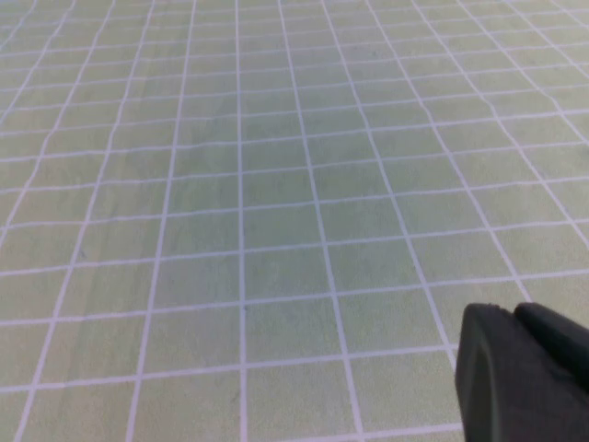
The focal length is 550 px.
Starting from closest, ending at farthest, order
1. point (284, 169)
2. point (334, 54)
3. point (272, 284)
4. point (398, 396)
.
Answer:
point (398, 396) < point (272, 284) < point (284, 169) < point (334, 54)

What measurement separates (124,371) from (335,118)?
0.913 feet

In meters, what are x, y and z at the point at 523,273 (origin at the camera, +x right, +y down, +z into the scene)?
(0.141, 0.027, 0.340)

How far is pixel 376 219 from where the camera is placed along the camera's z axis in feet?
1.24

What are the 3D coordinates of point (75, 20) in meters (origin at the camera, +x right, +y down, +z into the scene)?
(-0.261, -0.253, 0.681)

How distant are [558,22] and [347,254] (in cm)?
41.3

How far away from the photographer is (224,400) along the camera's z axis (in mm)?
288

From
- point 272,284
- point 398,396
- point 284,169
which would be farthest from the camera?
point 284,169

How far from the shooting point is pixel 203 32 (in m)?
0.63

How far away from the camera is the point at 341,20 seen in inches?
24.93

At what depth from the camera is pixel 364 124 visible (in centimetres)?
46.9

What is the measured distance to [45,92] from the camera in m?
0.55

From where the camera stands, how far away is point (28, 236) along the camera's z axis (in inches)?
15.40

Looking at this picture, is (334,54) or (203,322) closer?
(203,322)

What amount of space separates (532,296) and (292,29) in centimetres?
42.1

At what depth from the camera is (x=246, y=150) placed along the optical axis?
1.480 ft

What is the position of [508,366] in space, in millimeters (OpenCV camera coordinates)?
(33, 21, 86)

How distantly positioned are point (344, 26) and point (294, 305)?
400mm

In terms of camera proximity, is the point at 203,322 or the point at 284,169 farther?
the point at 284,169

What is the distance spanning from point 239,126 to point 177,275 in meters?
0.17

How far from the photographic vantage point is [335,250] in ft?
1.18

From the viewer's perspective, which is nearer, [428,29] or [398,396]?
[398,396]

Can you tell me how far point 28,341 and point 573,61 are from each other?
0.51 metres
